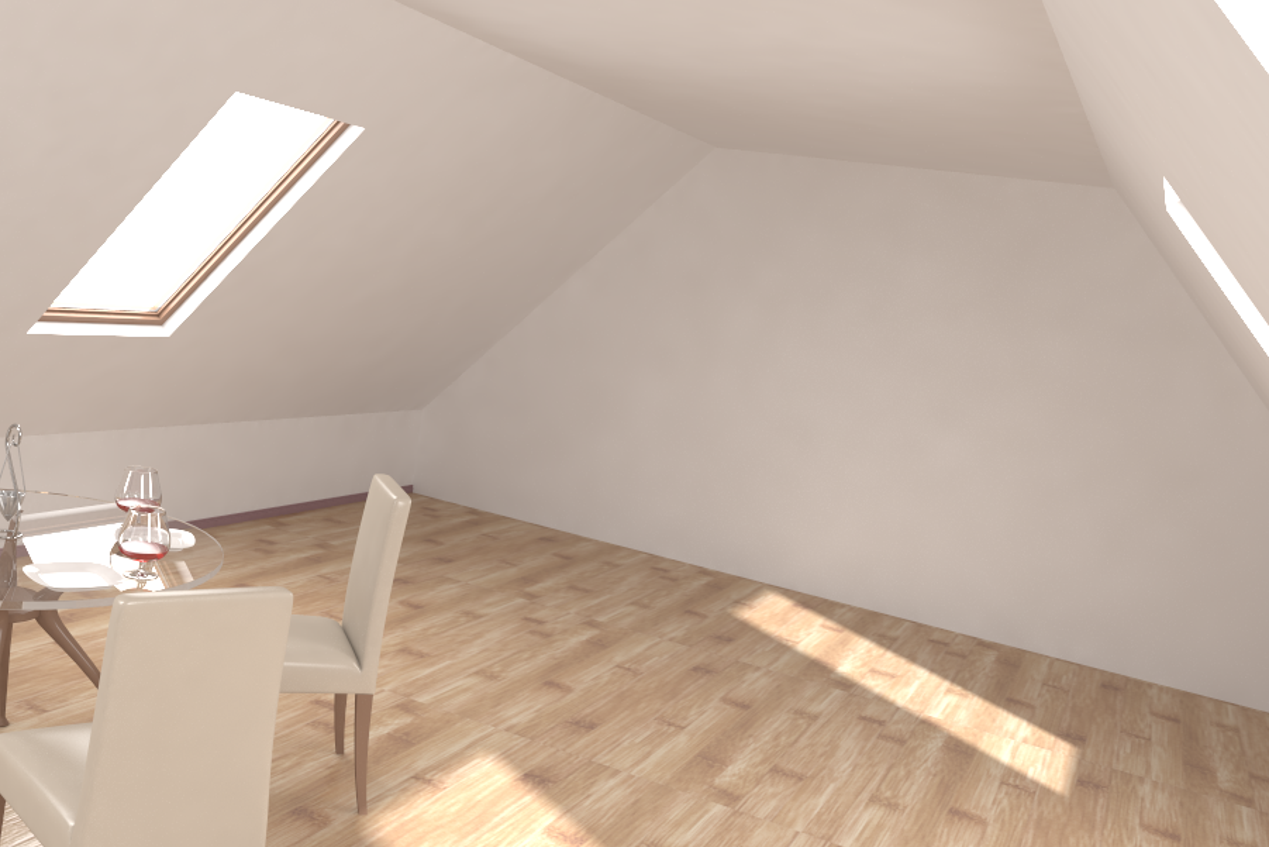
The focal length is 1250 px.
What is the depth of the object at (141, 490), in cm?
381.3
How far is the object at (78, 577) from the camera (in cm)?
320.1
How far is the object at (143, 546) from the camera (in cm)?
333.6
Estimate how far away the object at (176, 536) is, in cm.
367.7
